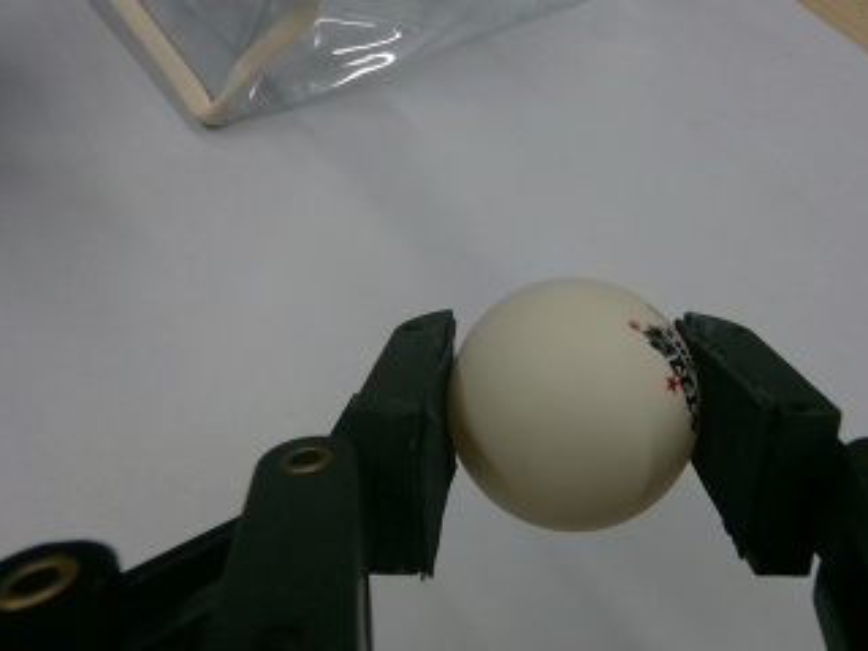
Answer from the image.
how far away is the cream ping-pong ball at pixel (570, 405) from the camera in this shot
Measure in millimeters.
About 75 millimeters from the camera.
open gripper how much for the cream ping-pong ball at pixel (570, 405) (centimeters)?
The cream ping-pong ball at pixel (570, 405): about 3.5 centimeters.
